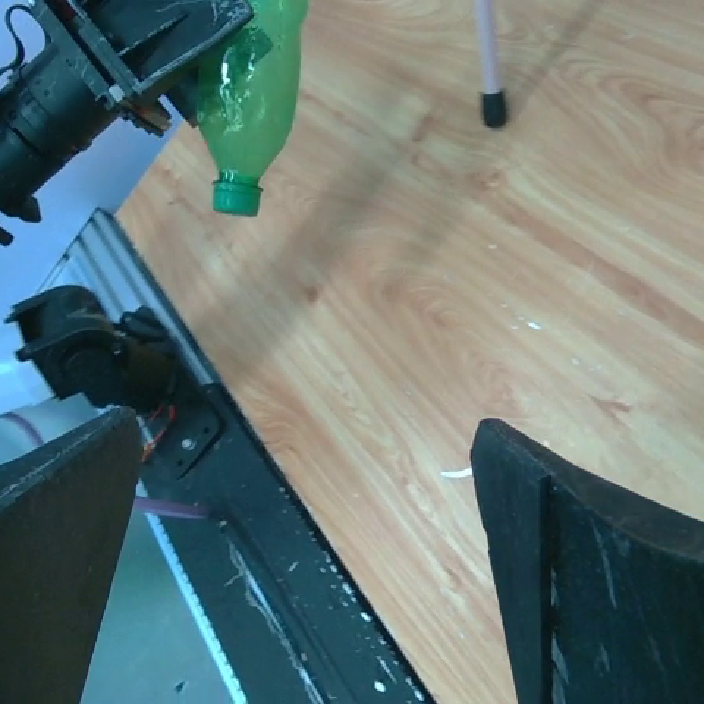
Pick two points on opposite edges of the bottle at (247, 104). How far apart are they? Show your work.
True span: about 6.2 cm
Edges: (193, 97), (295, 111)
Span in pixels = sqrt((295 - 193)^2 + (111 - 97)^2) = 103 px
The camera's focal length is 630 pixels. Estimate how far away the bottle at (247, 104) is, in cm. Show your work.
Depth = focal length * true span / span in pixels = 630 * 6.2 / 103 = 37.9 cm
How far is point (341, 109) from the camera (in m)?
0.591
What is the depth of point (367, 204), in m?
0.536
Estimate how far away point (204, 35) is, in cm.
36.1
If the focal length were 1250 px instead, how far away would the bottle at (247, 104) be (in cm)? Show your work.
Depth = focal length * true span / span in pixels = 1250 * 6.2 / 103 = 75.2 cm
